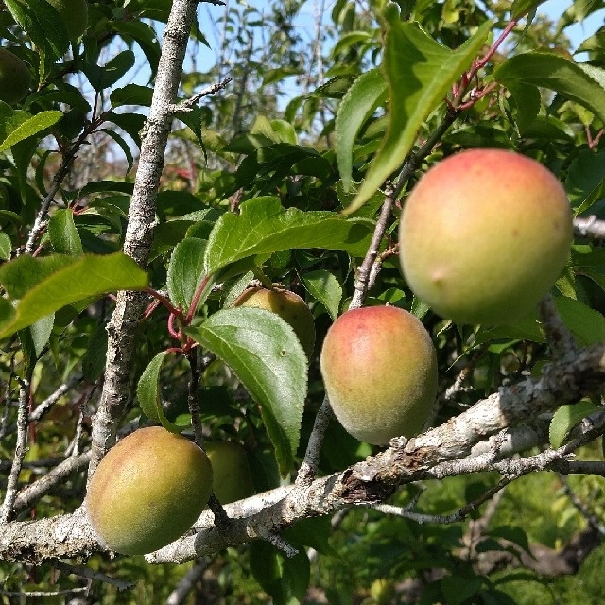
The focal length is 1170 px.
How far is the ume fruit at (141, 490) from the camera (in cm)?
34.5
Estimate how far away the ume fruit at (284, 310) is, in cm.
37.9
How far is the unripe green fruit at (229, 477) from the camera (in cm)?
44.4
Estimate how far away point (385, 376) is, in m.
0.323
